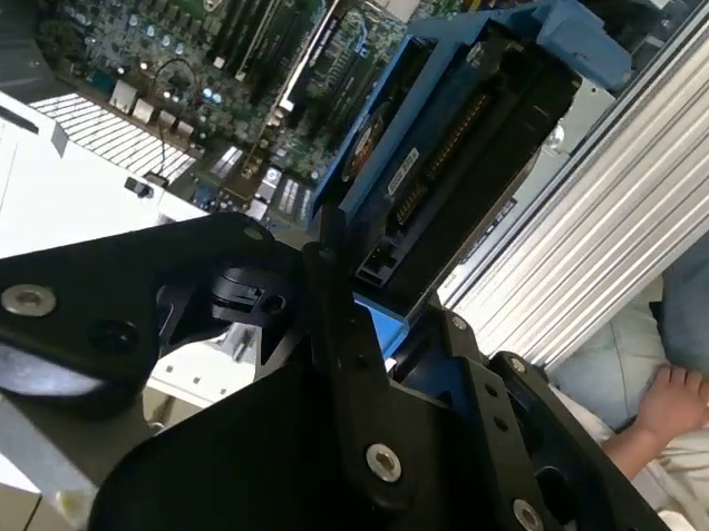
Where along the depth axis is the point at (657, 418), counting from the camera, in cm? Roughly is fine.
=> 79 cm
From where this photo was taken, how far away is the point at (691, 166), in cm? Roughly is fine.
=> 47 cm
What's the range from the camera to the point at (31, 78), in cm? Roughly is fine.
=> 32 cm
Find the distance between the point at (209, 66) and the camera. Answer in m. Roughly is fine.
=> 0.40 m
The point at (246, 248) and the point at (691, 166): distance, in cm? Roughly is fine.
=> 55 cm
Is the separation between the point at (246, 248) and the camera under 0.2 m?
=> Yes
